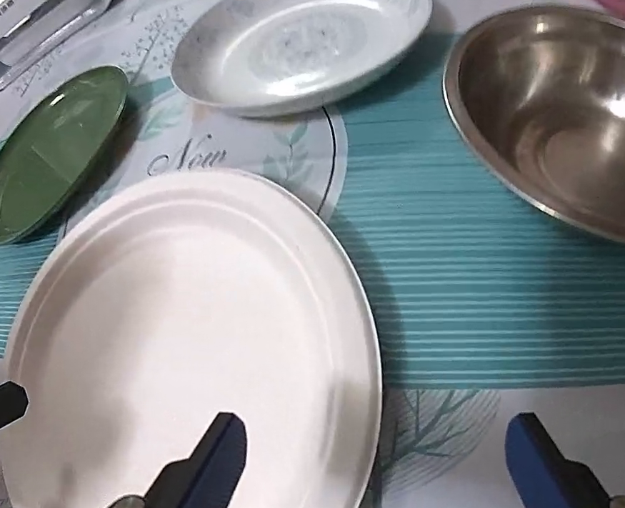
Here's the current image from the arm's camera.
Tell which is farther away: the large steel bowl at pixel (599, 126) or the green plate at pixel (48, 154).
the green plate
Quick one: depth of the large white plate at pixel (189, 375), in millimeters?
around 194 mm
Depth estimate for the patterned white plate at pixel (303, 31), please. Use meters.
around 0.292 m
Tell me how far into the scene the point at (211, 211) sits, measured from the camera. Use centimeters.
around 22.1 cm
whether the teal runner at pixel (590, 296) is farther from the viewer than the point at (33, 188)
no
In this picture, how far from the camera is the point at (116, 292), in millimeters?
around 231 mm
